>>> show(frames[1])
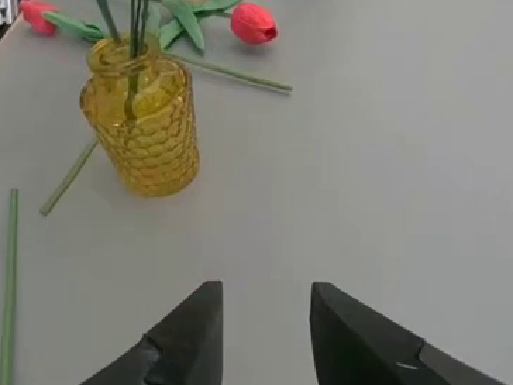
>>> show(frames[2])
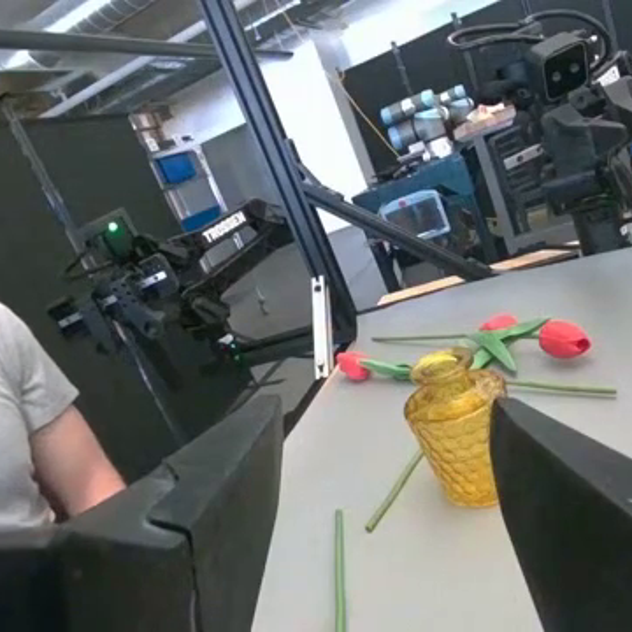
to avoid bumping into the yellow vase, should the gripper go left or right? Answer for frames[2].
left
